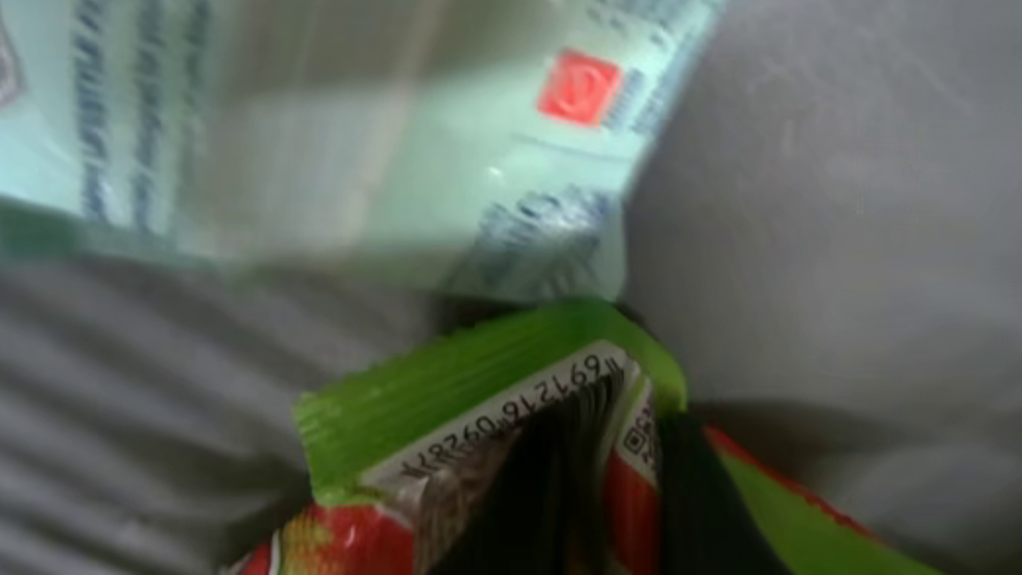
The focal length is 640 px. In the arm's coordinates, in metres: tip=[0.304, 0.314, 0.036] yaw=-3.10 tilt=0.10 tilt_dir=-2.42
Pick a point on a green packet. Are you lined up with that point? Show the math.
Green packet: pixel (410, 415)
Where the gripper would land: (591, 379)
Offset right in the image: about -0.025 m
Offset up in the image: about 0.012 m, after correcting for the viewing angle (in raw pixels, the point is below the landing spot)
Image right, in the arm's axes = (cos(yaw), sin(yaw)) = (cos(-3.10), sin(-3.10)) = (-0.999, -0.042)
Image up, in the arm's axes = (-sin(yaw), cos(yaw)) = (0.042, -0.999)
Move = offset right * image right + offset up * image up = -0.025 * (-0.999, -0.042) + 0.012 * (0.042, -0.999) = (0.025, -0.011) m
Goal = tip + move = (0.304, 0.314) + (0.025, -0.011) = (0.329, 0.303) m
Distance to move = sqrt(0.025^2 + (-0.011)^2) = 0.027 m
Lined up (within 0.02 m)? 0.027 >= 0.02, so no
